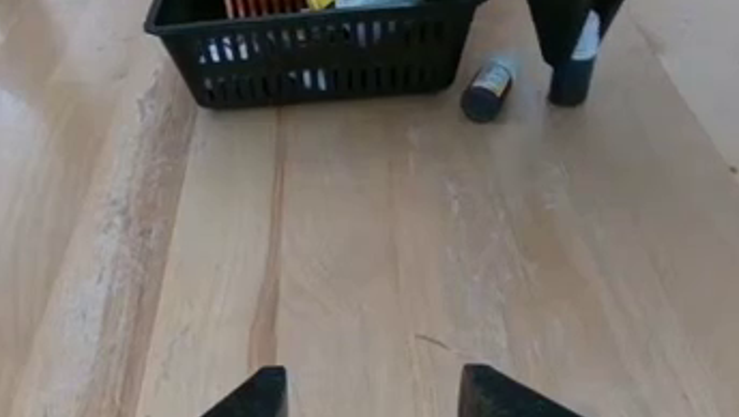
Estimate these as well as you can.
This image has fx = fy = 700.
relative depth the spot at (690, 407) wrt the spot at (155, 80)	-0.17m.
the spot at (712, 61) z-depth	0.37m.
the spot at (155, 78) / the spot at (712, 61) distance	0.29m.
